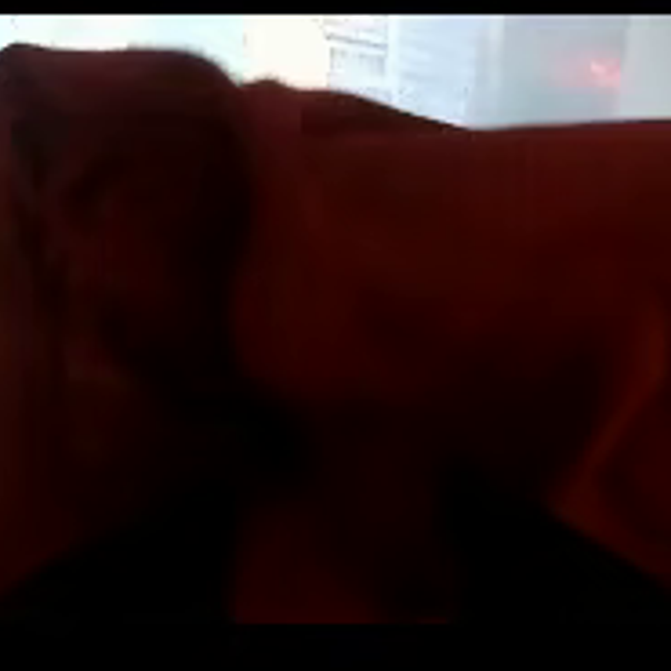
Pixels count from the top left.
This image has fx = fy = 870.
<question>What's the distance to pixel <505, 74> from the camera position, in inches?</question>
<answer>9.8 inches from the camera.</answer>
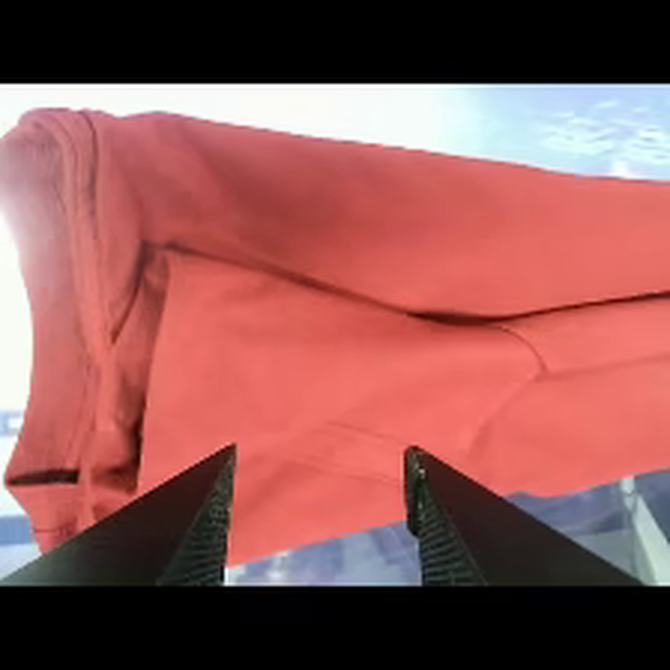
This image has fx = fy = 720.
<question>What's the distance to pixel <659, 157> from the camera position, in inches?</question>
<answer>13.9 inches from the camera.</answer>
